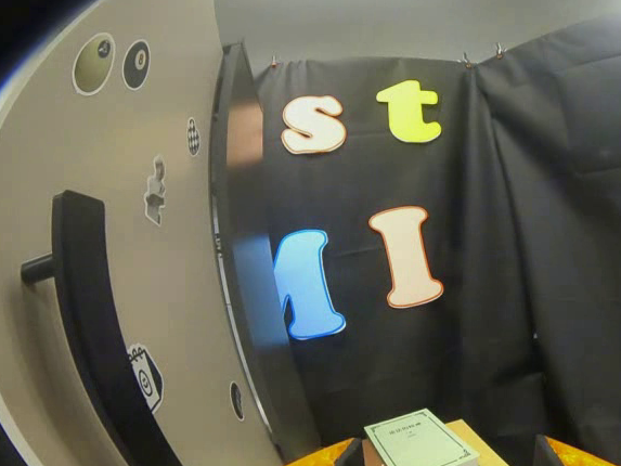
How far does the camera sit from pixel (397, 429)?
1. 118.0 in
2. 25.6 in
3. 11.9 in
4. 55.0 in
2
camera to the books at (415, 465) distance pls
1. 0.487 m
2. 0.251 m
1
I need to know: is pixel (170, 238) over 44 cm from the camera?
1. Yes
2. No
2
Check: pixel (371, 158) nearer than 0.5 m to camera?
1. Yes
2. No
2
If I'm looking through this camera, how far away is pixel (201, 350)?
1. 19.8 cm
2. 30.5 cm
2
